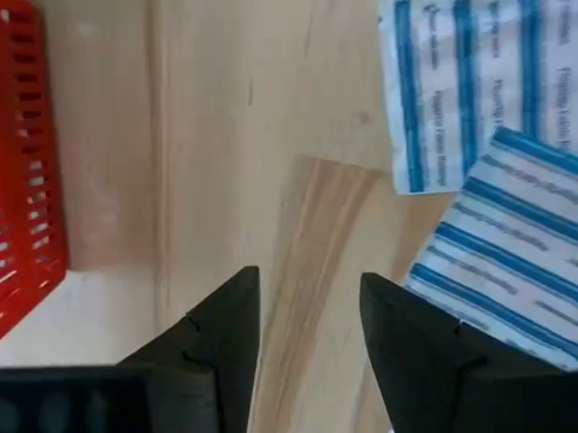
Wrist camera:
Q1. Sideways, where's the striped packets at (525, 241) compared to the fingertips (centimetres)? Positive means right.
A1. 6.6

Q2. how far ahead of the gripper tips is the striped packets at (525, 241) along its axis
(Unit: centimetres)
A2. 1.2

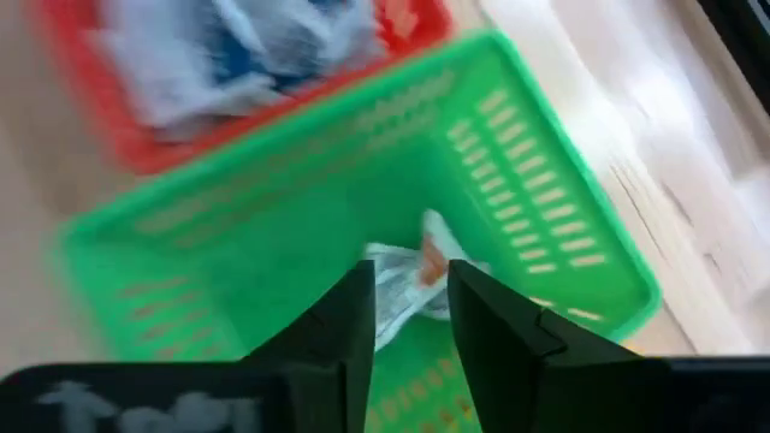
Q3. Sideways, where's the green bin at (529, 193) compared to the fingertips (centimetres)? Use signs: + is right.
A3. 4.8

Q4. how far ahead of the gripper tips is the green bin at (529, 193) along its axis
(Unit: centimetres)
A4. 5.5

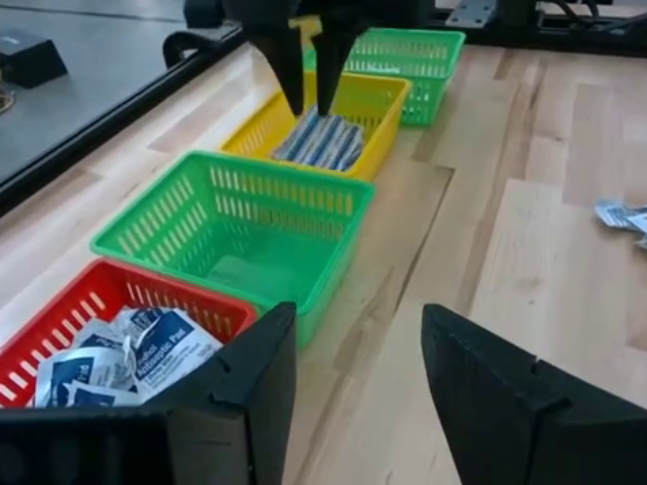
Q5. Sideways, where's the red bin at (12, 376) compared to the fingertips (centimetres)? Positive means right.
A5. -16.9

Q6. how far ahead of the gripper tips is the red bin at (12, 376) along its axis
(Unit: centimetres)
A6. 8.9

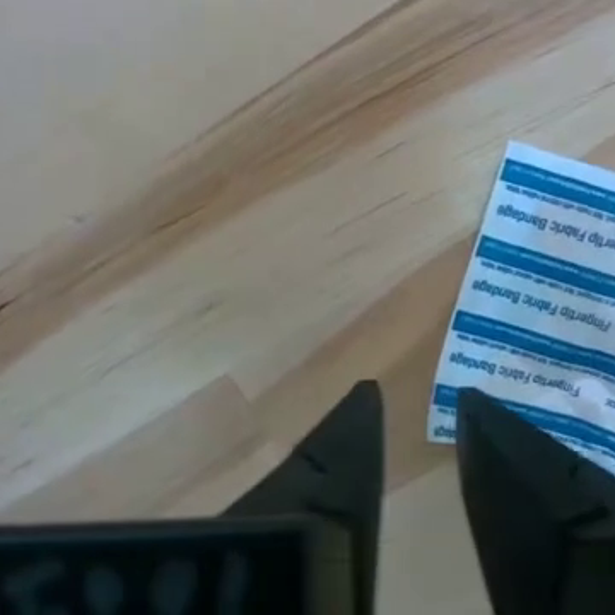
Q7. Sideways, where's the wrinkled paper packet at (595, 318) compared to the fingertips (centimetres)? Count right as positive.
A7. 3.6

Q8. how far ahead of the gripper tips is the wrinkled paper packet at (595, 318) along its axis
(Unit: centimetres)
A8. 1.1

